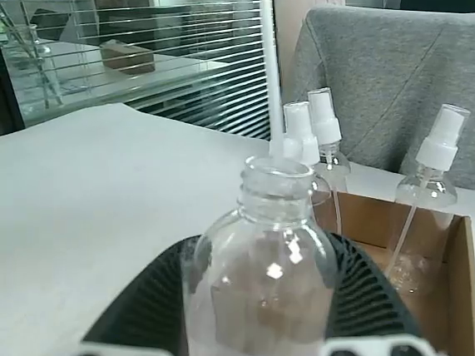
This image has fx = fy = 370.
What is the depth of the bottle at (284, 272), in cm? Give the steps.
Physical span ~ 4.3 cm
Endpoints: (193, 264), (335, 277)
Span in pixels = sqrt((335 - 193)**2 + (277 - 264)**2) = 143 px
Depth = focal length * physical span / span in pixels = 370 * 4.3 / 143 = 11.1 cm
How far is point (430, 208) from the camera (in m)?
0.309
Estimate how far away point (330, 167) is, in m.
0.351
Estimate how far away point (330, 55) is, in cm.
55.7
